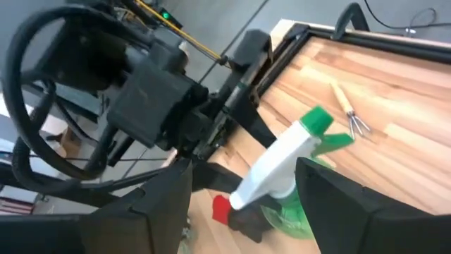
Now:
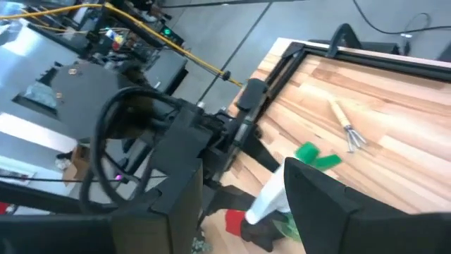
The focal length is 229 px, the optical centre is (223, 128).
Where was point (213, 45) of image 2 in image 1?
[212, 32]
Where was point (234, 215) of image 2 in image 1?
[222, 202]
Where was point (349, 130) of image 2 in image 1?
[352, 117]
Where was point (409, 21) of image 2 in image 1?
[414, 16]
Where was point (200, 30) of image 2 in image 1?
[200, 16]
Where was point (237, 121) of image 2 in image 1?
[229, 83]
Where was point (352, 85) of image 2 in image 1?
[358, 69]
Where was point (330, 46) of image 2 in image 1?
[336, 27]
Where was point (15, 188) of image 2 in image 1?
out of view
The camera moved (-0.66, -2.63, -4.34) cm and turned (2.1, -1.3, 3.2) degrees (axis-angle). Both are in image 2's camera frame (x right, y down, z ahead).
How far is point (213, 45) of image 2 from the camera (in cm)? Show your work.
Same point in image 1: (212, 32)
Lens distortion: small
With the camera's turn undone = (212, 32) rotated by (-2.1, 1.3, -3.2) degrees = (212, 42)
Parallax in y = 42 - 45 = -3 px, too small to triangulate
Depth ≈ 345.0 cm
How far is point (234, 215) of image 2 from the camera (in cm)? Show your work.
Same point in image 1: (222, 202)
Lens distortion: small
With the camera's turn undone = (222, 202) rotated by (-2.1, 1.3, -3.2) degrees = (232, 211)
Parallax in y = 211 - 215 = -4 px, too small to triangulate
Depth ≈ 55.7 cm
